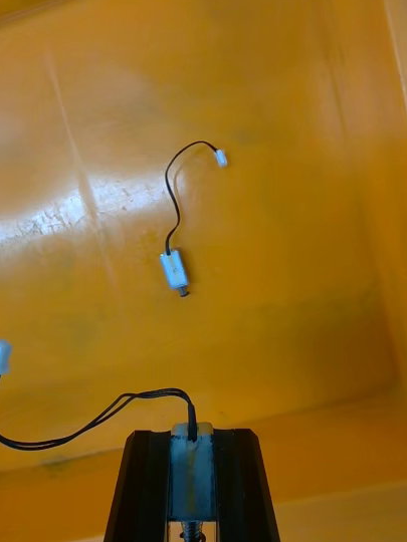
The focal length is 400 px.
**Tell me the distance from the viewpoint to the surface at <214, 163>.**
Somewhere near 22.2 cm.

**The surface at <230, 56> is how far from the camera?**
21.1 cm.

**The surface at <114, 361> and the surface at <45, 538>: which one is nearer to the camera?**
I'd say the surface at <45, 538>.

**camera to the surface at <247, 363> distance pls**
That's 24.3 cm.

